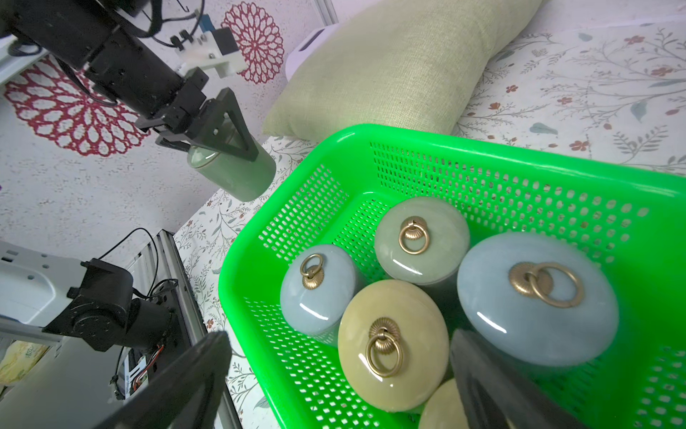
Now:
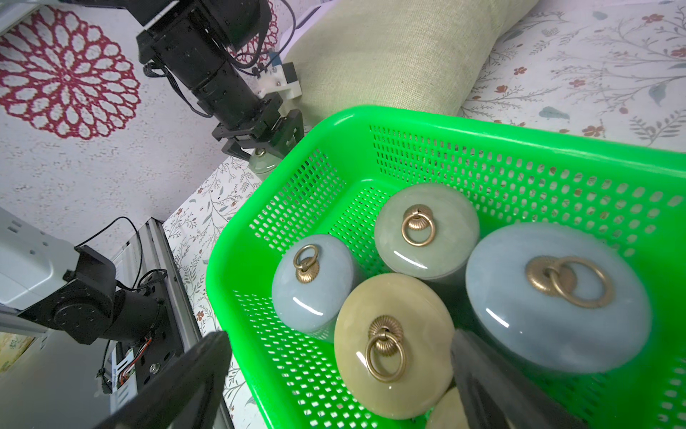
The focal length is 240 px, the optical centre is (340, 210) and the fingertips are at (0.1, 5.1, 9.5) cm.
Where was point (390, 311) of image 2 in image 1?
[388, 314]
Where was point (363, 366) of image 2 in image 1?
[364, 364]
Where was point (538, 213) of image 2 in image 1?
[527, 223]
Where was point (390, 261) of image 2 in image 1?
[389, 268]
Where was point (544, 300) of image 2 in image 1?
[525, 301]
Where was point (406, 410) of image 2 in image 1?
[403, 403]
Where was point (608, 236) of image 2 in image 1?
[590, 244]
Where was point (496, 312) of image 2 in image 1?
[483, 313]
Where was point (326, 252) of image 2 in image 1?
[330, 261]
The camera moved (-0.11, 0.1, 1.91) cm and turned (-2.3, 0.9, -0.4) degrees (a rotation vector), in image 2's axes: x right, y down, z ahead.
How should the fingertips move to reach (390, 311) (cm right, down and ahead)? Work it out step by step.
Match in image 1: (388, 314)
Lens distortion: small
Without the rotation = (388, 314) rotated by (2.3, -0.9, 0.4) degrees = (383, 303)
Parallax in y = 303 - 311 = -8 px, too small to triangulate
Depth by eye ≈ 15.9 cm
Right of the camera ≈ 3.3 cm
Down from the camera ≈ 6.3 cm
Offset = (right, down, depth) - fingertips = (3.3, 6.3, 15.9) - (0.1, 5.1, 9.5) = (3.2, 1.2, 6.4) cm
Between the fingers? no
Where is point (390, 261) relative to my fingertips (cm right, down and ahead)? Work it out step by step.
Match in image 1: (389, 268)
Lens distortion: small
Without the rotation = (389, 268) rotated by (2.3, -0.9, 0.4) degrees = (384, 258)
Parallax in x = 384 - 390 = -6 px, too small to triangulate
Depth by eye ≈ 18.8 cm
Right of the camera ≈ 3.9 cm
Down from the camera ≈ 3.7 cm
Offset = (right, down, depth) - fingertips = (3.9, 3.7, 18.8) - (0.1, 5.1, 9.5) = (3.8, -1.4, 9.3) cm
Between the fingers? no
